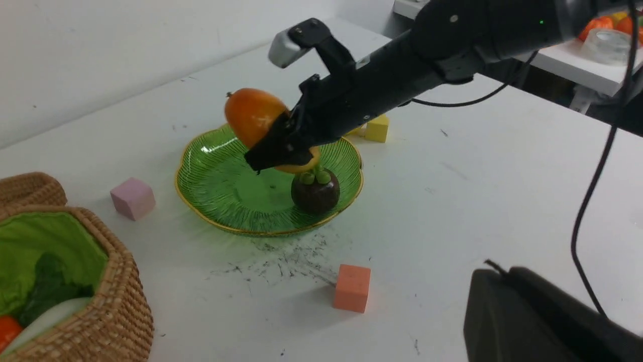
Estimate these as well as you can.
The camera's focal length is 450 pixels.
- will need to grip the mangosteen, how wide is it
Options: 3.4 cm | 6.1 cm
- 6.1 cm
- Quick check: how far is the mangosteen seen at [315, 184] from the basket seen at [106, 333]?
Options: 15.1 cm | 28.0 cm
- 28.0 cm
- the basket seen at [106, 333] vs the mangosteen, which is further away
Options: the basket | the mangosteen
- the mangosteen
